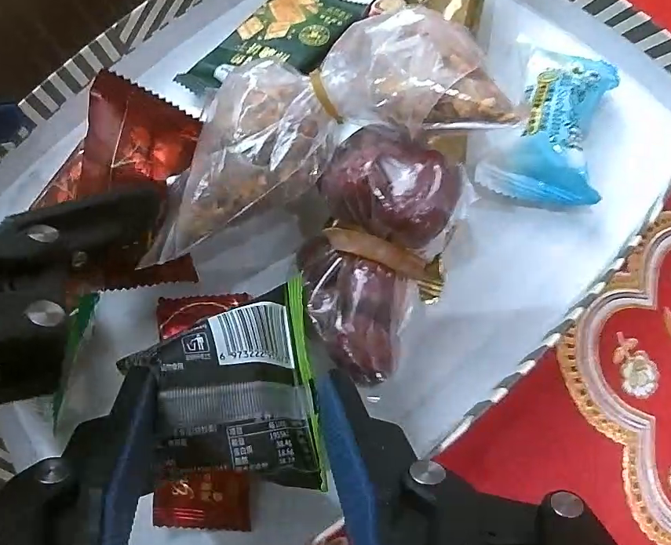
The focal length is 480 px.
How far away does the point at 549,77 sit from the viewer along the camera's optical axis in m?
0.16

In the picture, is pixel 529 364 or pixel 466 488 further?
pixel 529 364

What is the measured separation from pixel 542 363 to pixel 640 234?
0.180ft

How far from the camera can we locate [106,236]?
0.382 feet

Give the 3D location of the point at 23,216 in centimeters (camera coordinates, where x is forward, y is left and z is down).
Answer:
(9.6, 7.3, -1.3)

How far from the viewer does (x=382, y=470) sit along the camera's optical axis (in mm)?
84

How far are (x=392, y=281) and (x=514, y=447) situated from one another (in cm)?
7.3

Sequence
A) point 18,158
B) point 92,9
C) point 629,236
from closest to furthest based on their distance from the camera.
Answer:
point 629,236 < point 18,158 < point 92,9

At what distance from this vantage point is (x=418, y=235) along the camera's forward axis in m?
0.13

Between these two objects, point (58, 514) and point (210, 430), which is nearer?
point (58, 514)

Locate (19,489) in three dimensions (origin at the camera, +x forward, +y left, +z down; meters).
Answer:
(0.062, 0.051, 0.037)

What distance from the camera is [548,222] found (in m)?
0.17

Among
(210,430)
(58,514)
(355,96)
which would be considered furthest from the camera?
(355,96)

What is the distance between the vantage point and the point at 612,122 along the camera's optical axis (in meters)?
0.18

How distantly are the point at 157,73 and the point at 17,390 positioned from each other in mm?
193

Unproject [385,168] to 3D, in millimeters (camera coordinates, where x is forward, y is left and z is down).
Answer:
(127, -14, -27)

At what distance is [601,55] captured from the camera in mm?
192

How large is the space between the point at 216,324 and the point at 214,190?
0.04m

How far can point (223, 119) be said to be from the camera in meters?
0.14

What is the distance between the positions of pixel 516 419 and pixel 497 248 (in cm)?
6.0

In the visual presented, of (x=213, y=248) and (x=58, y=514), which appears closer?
(x=58, y=514)

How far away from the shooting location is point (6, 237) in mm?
90

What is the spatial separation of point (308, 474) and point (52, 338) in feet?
0.23
